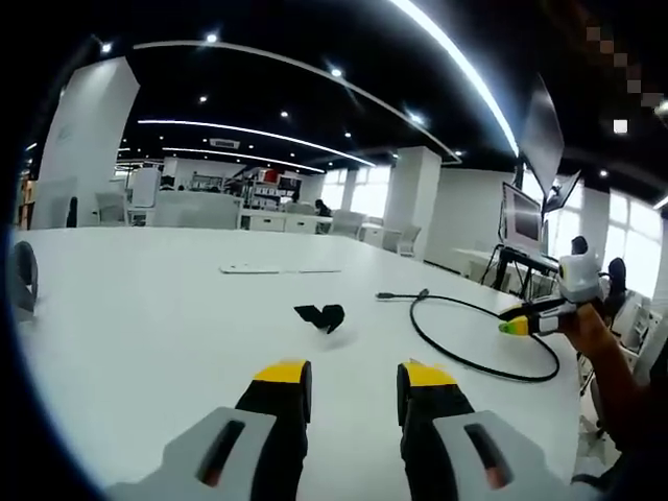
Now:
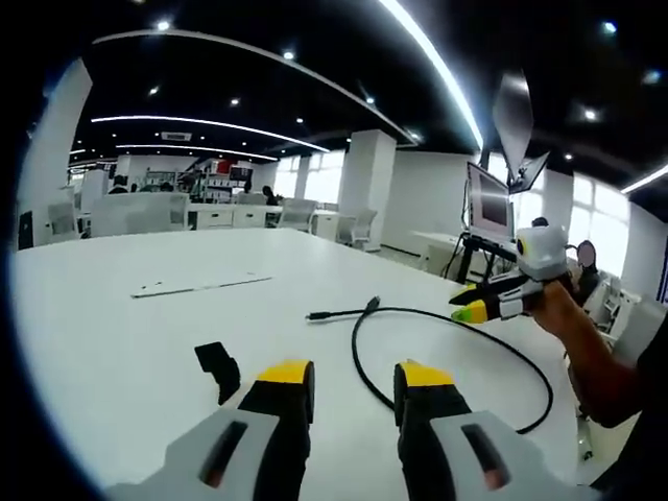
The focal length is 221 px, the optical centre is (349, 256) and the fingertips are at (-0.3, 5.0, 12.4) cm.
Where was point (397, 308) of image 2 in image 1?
[445, 297]
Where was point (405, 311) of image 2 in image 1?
[452, 301]
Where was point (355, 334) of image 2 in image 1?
[412, 313]
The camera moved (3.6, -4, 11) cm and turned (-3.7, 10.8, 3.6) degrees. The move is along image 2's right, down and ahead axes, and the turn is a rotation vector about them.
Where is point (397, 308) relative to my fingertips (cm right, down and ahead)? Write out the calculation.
Same point in image 1: (445, 297)
Lens distortion: small
Corrected for the turn = (445, 297) rotated by (3.7, -10.8, -3.6) degrees = (400, 276)
Disparity in y = 276 - 308 = -32 px
Pixels from centre = 276 - 256 = 20 px
Depth = (focal length · move down - pixels from centre · move ahead) / disparity = (221 · (-4) - 20 · 11) / (-32) = (-884 - 220) / (-32) = -1104 / (-32) = 34.5 cm
Right of the camera ≈ 7.7 cm
Down from the camera ≈ 8.3 cm
From the fingertips = (right, down, depth) - fingertips = (7.7, 8.3, 34.5) - (-0.3, 5.0, 12.4) = (8.0, 3.3, 22.1) cm
Would the fingertips close on that exact spot? no
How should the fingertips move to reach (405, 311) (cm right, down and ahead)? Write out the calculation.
Same point in image 1: (452, 301)
Lens distortion: small
Corrected for the turn = (452, 301) rotated by (3.7, -10.8, -3.6) degrees = (406, 279)
Disparity in y = 279 - 311 = -32 px
Pixels from centre = 279 - 256 = 23 px
Depth = (focal length · move down - pixels from centre · move ahead) / disparity = (221 · (-4) - 23 · 11) / (-32) = (-884 - 253) / (-32) = -1137 / (-32) = 35.5 cm
Right of the camera ≈ 9.4 cm
Down from the camera ≈ 9.2 cm
From the fingertips = (right, down, depth) - fingertips = (9.4, 9.2, 35.5) - (-0.3, 5.0, 12.4) = (9.7, 4.2, 23.1) cm
Would the fingertips close on that exact spot? no
